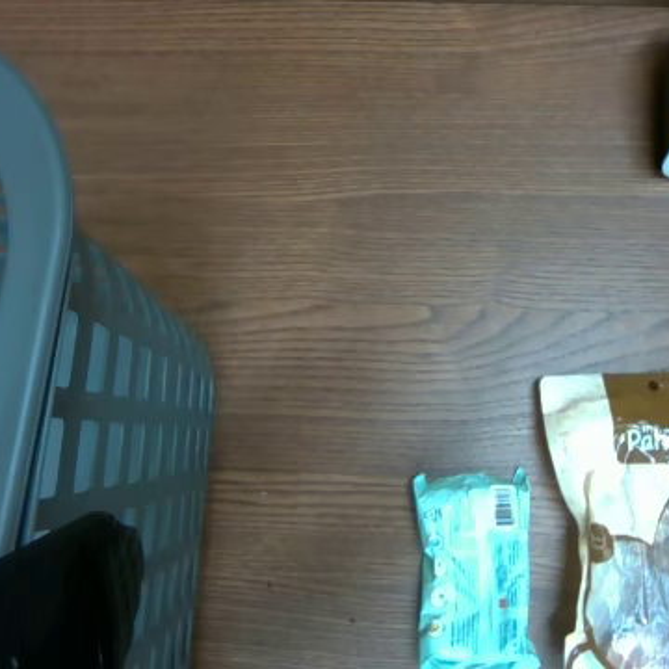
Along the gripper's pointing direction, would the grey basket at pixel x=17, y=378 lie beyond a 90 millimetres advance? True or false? false
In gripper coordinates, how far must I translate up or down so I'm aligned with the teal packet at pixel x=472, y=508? down by 202 millimetres
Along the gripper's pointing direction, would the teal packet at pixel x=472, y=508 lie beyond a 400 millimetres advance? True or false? false
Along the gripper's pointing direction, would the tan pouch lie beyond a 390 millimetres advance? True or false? false
